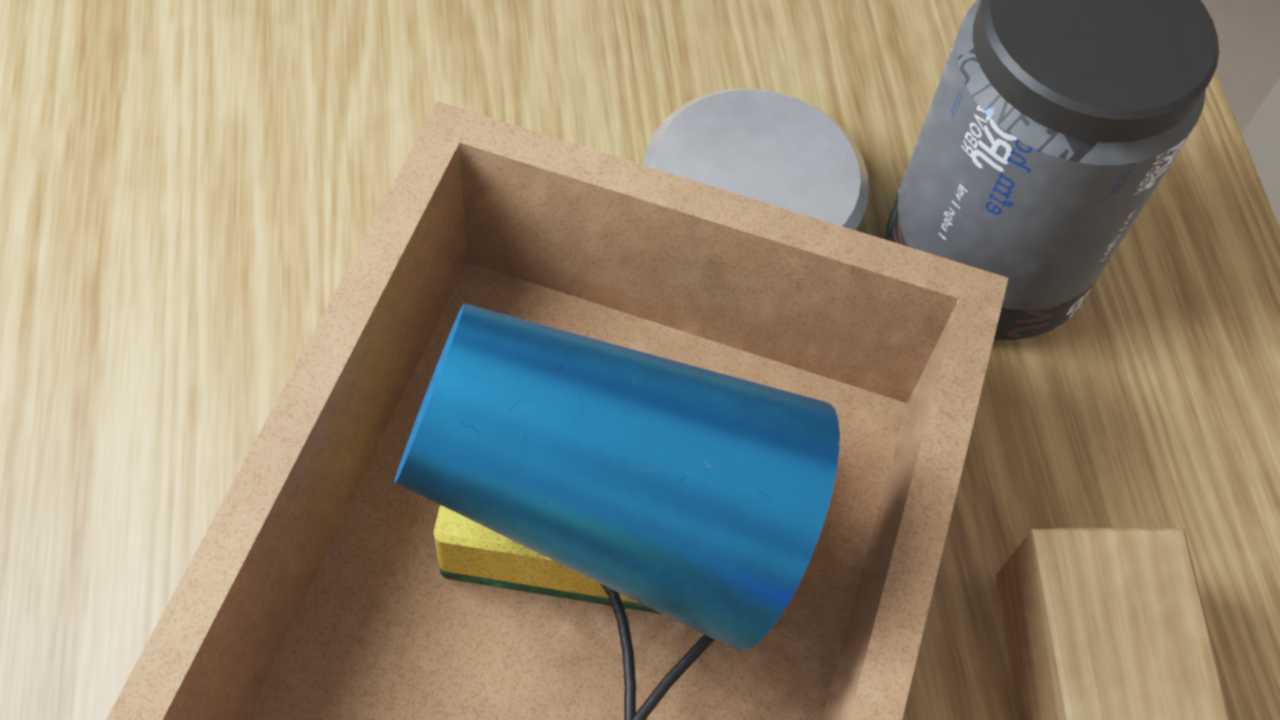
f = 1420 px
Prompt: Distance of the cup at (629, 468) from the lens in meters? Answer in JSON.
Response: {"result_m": 0.373}

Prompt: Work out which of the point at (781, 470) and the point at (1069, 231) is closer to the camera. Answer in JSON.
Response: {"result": "point at (781, 470)"}

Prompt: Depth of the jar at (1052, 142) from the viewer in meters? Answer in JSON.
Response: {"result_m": 0.440}

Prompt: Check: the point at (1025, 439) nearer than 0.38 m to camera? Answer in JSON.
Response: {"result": false}

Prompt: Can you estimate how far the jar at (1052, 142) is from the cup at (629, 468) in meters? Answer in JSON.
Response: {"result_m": 0.176}

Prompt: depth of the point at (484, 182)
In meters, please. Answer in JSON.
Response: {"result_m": 0.489}

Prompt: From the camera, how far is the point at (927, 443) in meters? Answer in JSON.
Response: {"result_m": 0.430}

